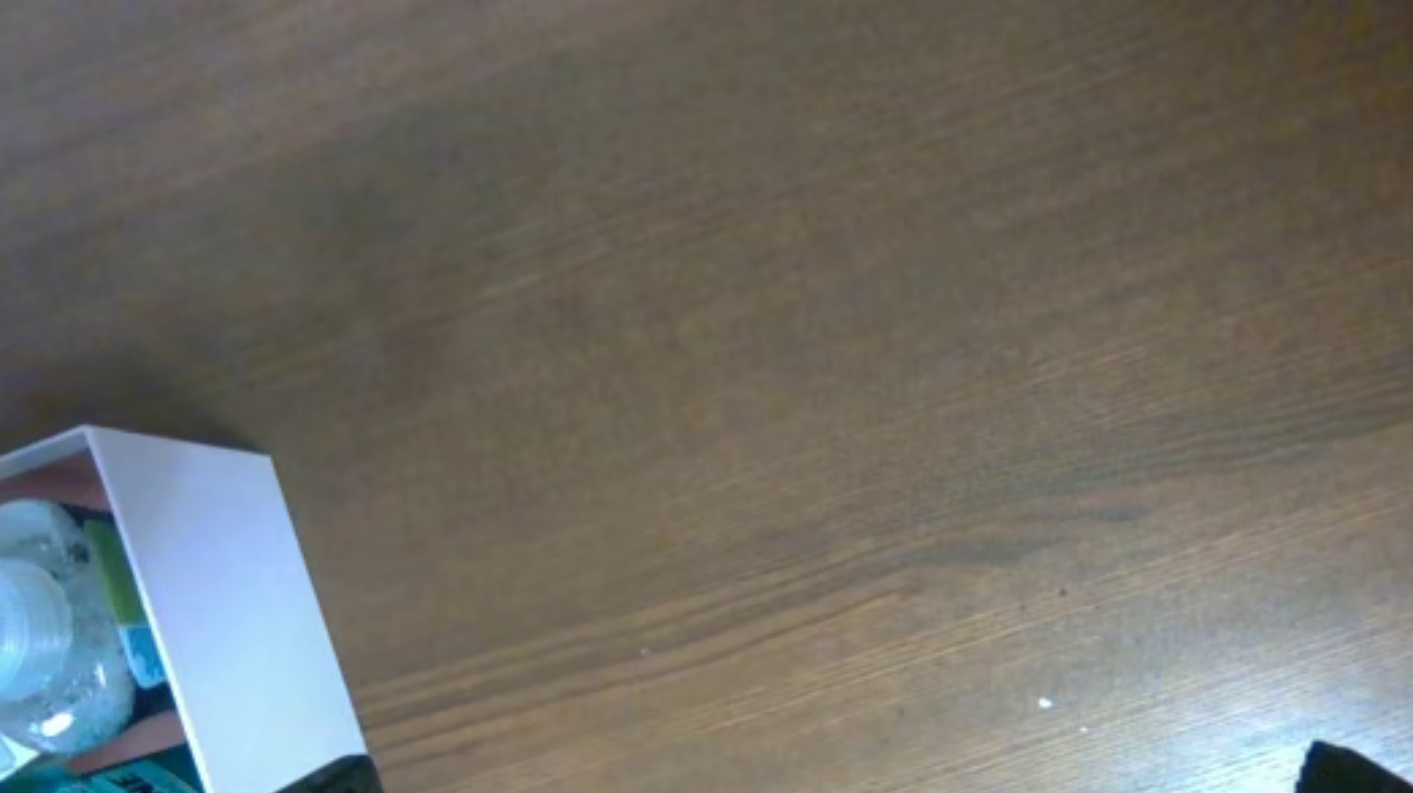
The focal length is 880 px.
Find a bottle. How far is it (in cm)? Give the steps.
Location: (44, 667)
Edge pixels: (55, 504), (55, 751)
Apparent size = 751 - 504 = 247 px
True size ≈ 7.6 cm
Depth = focal length * true size / apparent size = 880 * 7.6 / 247 = 27.1 cm
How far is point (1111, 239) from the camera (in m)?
0.37
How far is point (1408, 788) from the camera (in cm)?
8.1
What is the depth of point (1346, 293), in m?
0.36
